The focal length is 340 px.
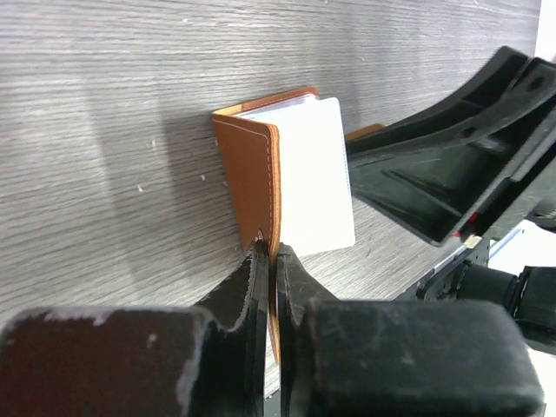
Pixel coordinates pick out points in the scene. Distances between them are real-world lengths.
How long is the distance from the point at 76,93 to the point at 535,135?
0.203m

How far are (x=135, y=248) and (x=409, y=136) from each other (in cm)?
17.3

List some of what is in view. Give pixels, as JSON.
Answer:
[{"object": "card holder", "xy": [252, 174]}]

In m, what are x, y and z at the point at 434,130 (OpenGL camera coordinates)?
(0.096, 0.049, -0.209)

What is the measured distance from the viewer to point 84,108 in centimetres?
14.4

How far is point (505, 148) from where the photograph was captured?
16.5 centimetres

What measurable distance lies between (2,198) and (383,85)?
10.40 inches

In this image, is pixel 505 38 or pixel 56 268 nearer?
pixel 56 268

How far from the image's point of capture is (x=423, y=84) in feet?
1.056

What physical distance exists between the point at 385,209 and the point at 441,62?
223 millimetres

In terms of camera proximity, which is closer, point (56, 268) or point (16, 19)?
point (16, 19)

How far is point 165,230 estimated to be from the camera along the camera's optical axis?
177mm

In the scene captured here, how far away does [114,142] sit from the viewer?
15.4cm

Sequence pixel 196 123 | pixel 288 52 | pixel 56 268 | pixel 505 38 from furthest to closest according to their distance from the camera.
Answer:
1. pixel 505 38
2. pixel 288 52
3. pixel 196 123
4. pixel 56 268

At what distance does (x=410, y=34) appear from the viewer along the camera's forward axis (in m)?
0.295

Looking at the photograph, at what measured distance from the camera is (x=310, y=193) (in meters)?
0.187

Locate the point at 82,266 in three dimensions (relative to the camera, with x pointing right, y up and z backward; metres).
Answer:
(-0.089, -0.025, -0.154)

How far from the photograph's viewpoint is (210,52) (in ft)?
0.581
